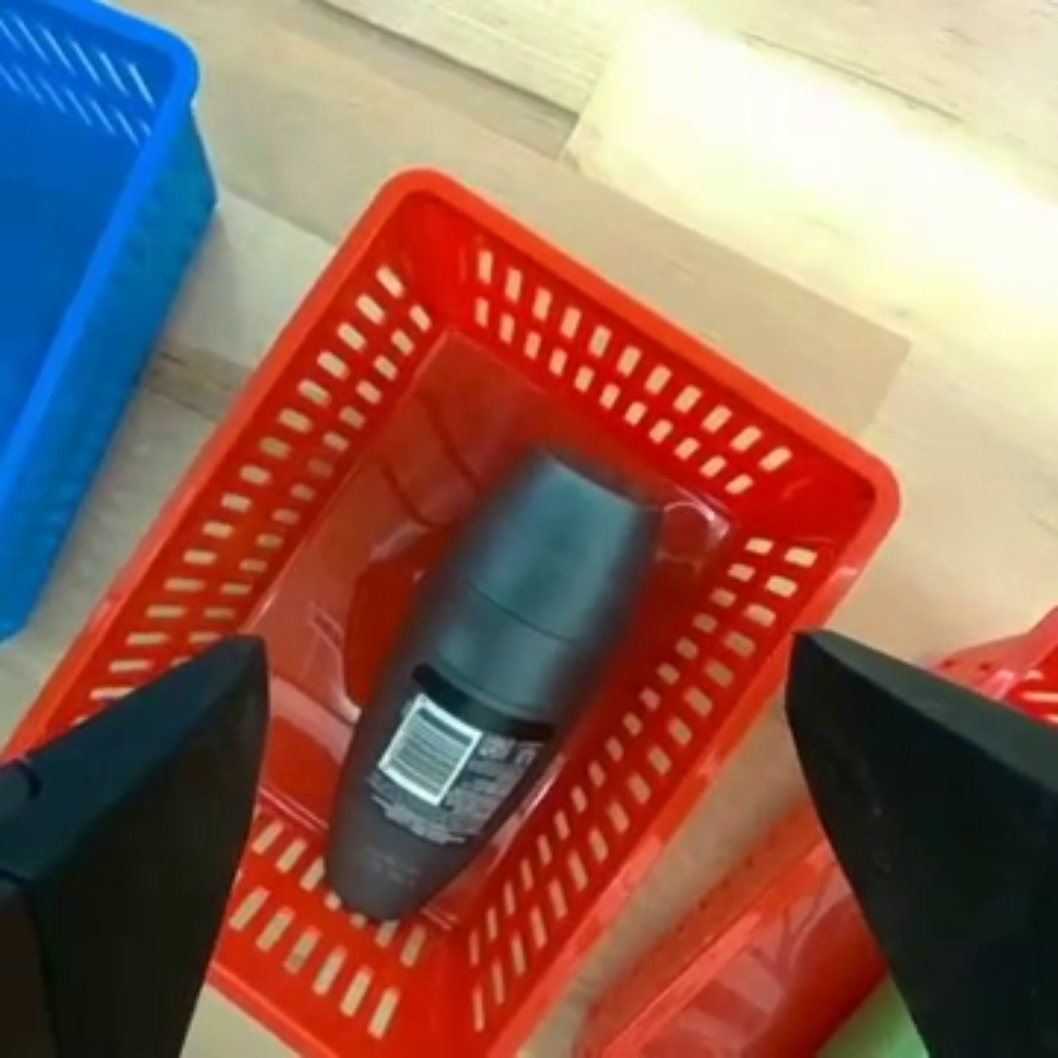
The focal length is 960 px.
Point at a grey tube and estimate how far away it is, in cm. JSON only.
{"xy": [495, 677], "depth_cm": 19.1}
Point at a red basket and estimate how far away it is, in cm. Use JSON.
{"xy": [774, 515], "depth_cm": 20.9}
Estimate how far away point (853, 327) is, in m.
0.227
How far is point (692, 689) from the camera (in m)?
0.199
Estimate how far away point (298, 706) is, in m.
0.238
